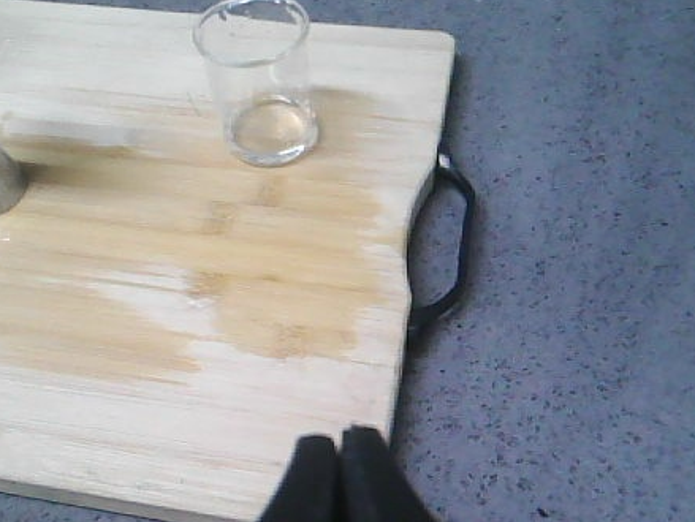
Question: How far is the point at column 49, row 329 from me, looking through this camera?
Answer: 30.8 cm

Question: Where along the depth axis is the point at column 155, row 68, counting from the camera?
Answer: 41.0 cm

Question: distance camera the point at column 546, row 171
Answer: 37.3 cm

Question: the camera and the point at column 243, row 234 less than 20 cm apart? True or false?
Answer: false

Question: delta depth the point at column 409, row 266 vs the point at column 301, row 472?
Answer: 24.0 cm

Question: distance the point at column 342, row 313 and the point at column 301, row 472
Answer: 20.7 cm

